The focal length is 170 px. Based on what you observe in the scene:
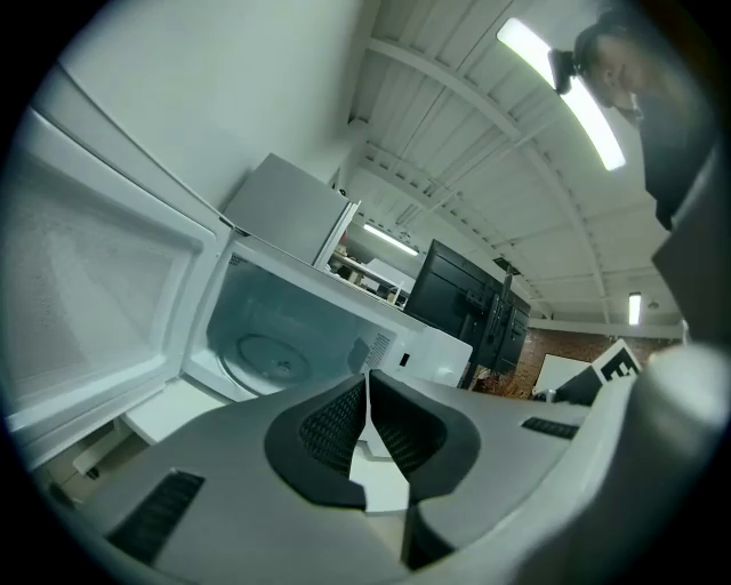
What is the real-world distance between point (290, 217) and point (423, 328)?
77.6 centimetres

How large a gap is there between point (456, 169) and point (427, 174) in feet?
1.316

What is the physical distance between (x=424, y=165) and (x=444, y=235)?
4.868 feet

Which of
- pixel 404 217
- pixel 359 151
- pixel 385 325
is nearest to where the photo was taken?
pixel 385 325

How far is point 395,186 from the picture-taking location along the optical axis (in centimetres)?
230.7

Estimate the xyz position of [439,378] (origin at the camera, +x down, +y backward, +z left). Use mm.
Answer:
(141, -247, -114)

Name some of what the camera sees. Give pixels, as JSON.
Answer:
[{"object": "clear glass turntable plate", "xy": [273, 354]}]

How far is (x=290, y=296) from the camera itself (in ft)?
1.500

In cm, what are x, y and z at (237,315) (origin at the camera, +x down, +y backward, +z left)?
(6.0, -35.3, 31.3)

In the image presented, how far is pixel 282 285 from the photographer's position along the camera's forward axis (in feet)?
1.476

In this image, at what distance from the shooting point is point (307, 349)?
0.467 metres

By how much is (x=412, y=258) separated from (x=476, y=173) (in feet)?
7.568

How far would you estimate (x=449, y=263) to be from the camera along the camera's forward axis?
1.200 m

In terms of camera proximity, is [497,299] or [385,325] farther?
[497,299]

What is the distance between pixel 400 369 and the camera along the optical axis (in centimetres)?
27.0

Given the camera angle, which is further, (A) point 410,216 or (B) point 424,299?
(A) point 410,216

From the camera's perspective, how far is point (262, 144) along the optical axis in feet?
2.164

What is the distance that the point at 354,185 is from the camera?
2.779m
